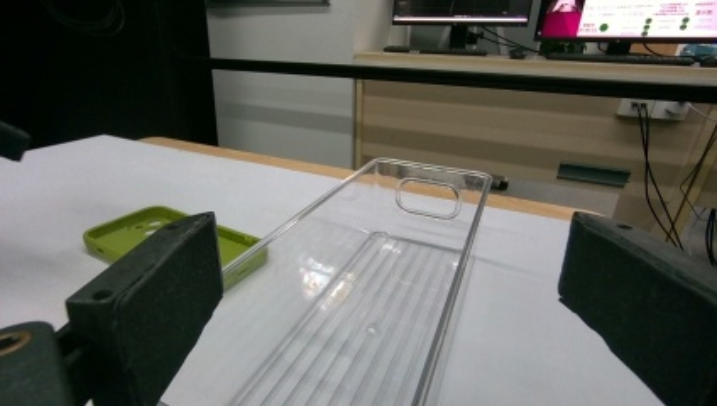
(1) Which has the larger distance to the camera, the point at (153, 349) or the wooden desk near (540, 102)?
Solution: the wooden desk near (540, 102)
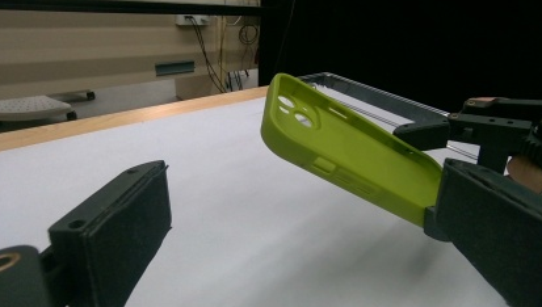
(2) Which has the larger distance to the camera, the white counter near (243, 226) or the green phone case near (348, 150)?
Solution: the white counter
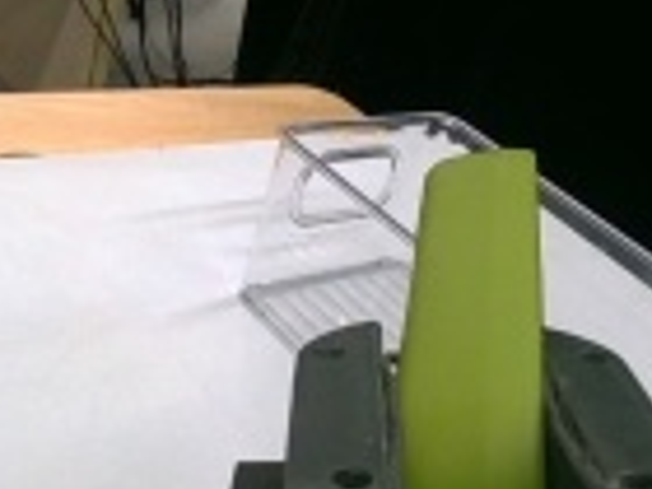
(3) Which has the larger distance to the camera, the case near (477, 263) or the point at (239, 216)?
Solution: the point at (239, 216)
